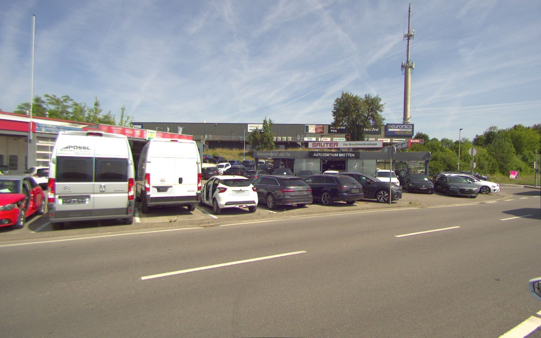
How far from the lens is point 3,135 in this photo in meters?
23.7

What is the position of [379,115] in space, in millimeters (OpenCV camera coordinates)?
(21336, -10627, 55126)

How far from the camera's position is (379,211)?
36.6 ft

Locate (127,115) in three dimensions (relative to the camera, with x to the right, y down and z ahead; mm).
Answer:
(-23376, -8501, 44574)

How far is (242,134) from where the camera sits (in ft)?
250

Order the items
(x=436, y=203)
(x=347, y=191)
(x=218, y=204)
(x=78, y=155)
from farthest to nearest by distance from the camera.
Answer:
(x=436, y=203) → (x=347, y=191) → (x=218, y=204) → (x=78, y=155)

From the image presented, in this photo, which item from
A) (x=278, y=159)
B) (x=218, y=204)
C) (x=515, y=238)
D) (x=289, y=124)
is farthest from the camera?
(x=289, y=124)

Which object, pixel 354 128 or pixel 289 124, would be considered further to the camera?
pixel 289 124

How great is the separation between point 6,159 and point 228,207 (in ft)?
79.4

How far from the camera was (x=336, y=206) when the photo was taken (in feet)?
39.5

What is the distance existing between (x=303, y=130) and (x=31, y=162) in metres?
60.9

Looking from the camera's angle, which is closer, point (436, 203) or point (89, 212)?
point (89, 212)

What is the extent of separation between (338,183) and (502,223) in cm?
597

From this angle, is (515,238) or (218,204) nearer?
(515,238)

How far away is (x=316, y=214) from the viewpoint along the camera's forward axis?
10.3m

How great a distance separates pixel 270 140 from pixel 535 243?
58.4 metres

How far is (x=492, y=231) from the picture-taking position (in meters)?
7.56

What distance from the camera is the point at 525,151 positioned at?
76297 millimetres

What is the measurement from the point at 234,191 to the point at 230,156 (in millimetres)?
53379

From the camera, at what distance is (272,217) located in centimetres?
940

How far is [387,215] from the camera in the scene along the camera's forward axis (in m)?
10.3

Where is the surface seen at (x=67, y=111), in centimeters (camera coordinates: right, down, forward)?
(-2796, -774, 3782)

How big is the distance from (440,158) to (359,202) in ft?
154
